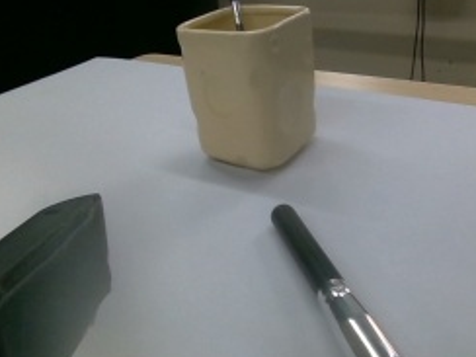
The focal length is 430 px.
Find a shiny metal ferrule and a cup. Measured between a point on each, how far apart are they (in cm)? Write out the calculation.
Shiny metal ferrule: pixel (369, 346), depth ~ 17.3 cm
Cup: pixel (248, 67), depth ~ 28.0 cm
Offset across the image ~ 15.3 cm
Depth offset = 28.0 - 17.3 = 10.7 cm
Distance = sqrt(offset across the image**2 + depth offset**2) = sqrt(15.3**2 + 10.7**2) = 18.7 cm
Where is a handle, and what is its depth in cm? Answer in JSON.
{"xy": [309, 254], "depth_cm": 22.7}
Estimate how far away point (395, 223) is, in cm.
26.5
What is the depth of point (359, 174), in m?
0.316
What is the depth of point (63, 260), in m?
0.072
